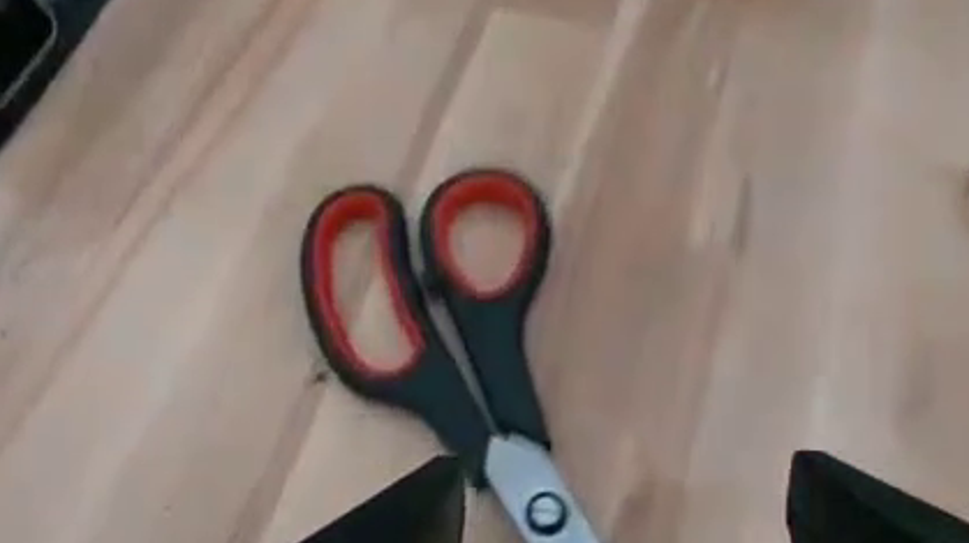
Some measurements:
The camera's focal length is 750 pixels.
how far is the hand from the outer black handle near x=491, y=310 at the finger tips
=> 11 cm
